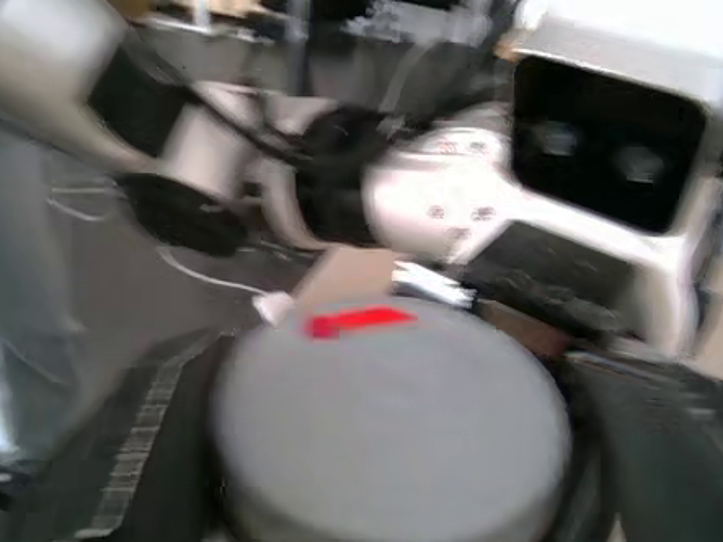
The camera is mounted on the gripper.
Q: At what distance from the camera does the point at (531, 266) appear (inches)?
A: 5.5
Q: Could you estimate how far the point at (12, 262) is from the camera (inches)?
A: 36.6
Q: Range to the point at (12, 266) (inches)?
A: 36.6
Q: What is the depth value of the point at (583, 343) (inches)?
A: 4.7
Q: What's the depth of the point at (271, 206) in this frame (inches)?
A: 11.0
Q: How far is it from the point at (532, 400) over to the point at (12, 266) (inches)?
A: 39.1
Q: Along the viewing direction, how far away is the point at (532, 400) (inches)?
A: 3.7
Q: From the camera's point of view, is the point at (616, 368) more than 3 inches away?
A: yes
